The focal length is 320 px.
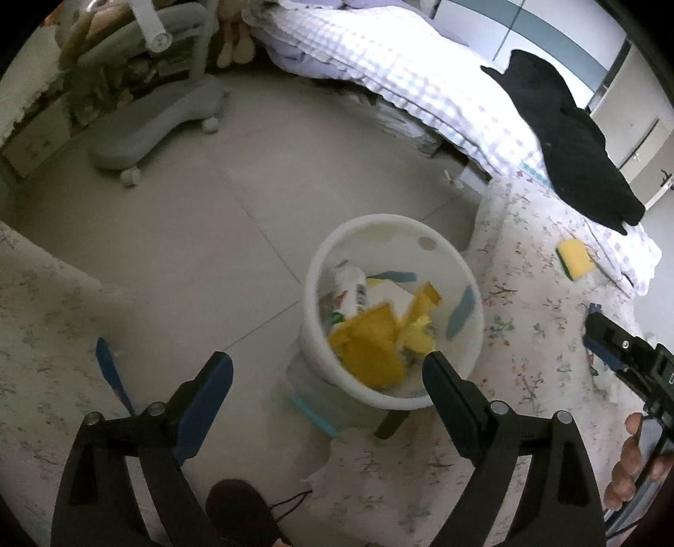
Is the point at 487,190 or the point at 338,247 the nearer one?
the point at 338,247

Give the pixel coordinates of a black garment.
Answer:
(565, 139)

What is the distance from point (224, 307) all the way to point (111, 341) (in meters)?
0.269

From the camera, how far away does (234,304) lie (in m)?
0.495

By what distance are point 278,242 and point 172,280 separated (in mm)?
249

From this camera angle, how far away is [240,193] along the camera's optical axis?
60.4cm

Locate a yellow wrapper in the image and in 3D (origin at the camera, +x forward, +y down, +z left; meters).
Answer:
[371,341], at (0.222, 0.049, -0.036)

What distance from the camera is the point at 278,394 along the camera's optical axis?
1.454 feet

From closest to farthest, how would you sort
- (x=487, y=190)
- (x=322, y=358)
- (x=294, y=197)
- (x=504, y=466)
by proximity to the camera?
(x=504, y=466)
(x=322, y=358)
(x=487, y=190)
(x=294, y=197)

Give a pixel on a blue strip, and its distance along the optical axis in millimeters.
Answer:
(112,370), 353 millimeters

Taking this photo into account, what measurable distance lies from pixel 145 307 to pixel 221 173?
397mm

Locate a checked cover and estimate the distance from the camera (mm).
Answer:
[421, 72], 456 mm

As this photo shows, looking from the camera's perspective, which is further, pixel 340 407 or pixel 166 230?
pixel 166 230

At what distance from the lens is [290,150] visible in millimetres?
705

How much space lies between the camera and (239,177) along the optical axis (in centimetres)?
62.4

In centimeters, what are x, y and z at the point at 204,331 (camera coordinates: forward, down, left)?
(46.1, 9.0, 24.0)

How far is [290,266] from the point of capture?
0.553m

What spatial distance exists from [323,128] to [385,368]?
82.6cm

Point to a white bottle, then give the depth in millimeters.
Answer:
(352, 290), 305 millimeters

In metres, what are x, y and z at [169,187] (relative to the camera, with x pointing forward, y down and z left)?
(0.566, -0.257, 0.425)

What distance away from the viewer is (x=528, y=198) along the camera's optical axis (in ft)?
1.050

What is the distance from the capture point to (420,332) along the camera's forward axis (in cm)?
26.5

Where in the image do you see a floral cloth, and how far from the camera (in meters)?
(539, 337), 0.223 meters
